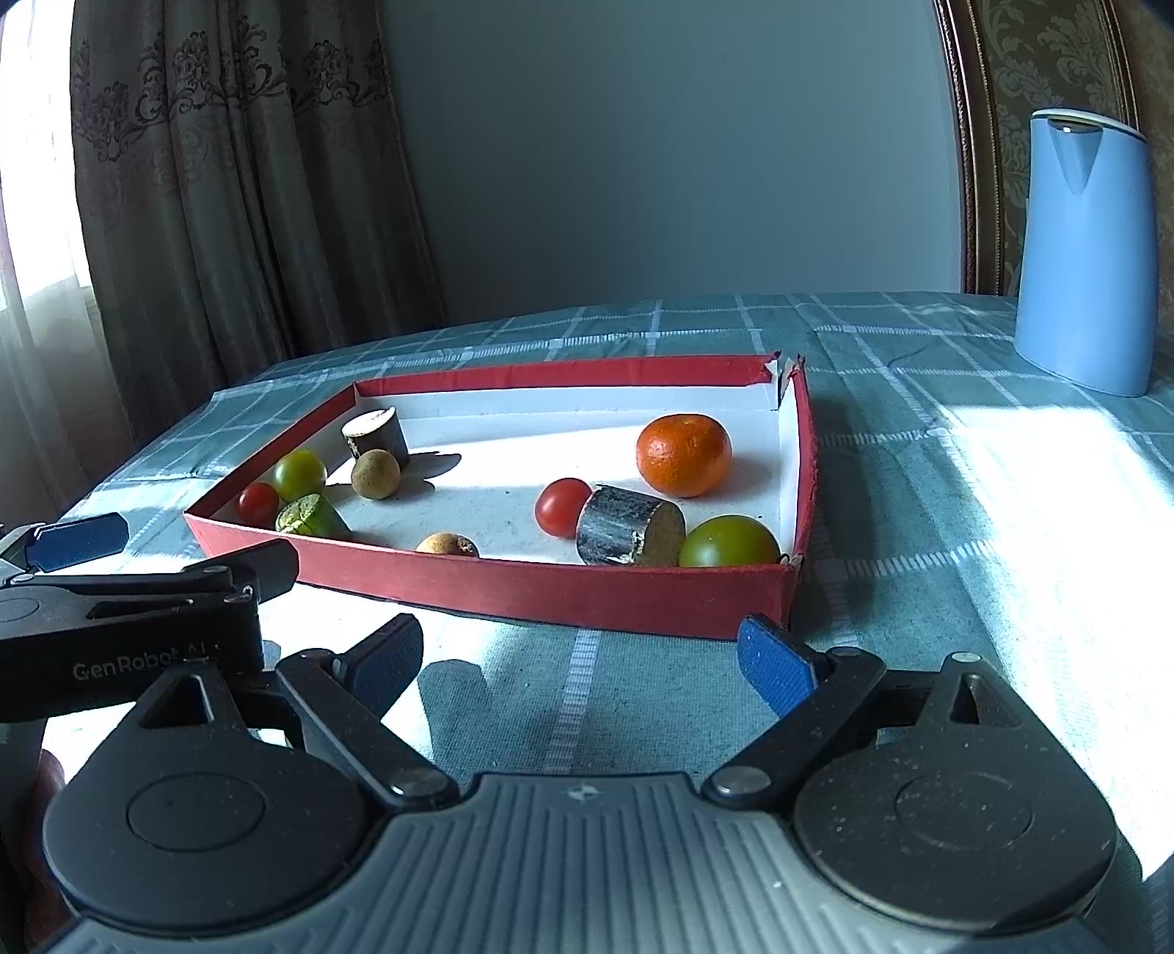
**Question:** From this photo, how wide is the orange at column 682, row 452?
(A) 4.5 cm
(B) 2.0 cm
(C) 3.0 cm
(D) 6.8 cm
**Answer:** (A) 4.5 cm

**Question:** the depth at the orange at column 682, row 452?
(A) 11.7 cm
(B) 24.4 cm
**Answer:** (B) 24.4 cm

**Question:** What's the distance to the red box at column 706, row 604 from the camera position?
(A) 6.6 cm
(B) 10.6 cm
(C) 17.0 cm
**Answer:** (C) 17.0 cm

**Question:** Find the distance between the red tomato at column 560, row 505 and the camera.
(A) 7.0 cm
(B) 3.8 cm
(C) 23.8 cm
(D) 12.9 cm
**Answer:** (C) 23.8 cm

